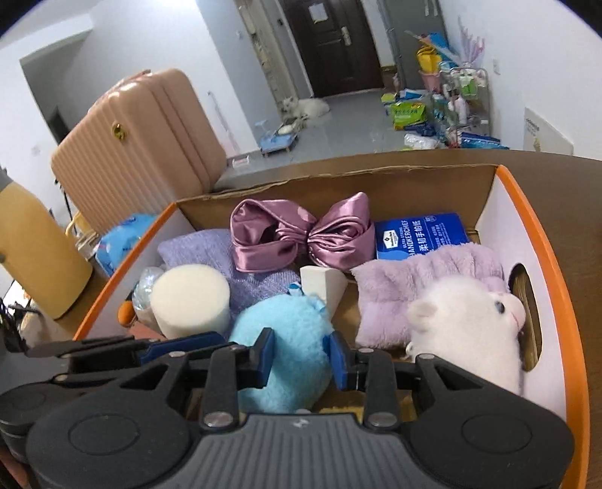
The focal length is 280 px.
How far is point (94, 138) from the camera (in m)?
0.283
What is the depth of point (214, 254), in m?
0.222
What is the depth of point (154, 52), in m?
1.774
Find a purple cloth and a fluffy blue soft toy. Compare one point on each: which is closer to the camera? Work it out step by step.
Purple cloth: pixel (270, 231), depth: about 21.9 cm
Fluffy blue soft toy: pixel (300, 375), depth: about 13.0 cm
Comparison: 13.0 < 21.9
Closer to the camera: fluffy blue soft toy
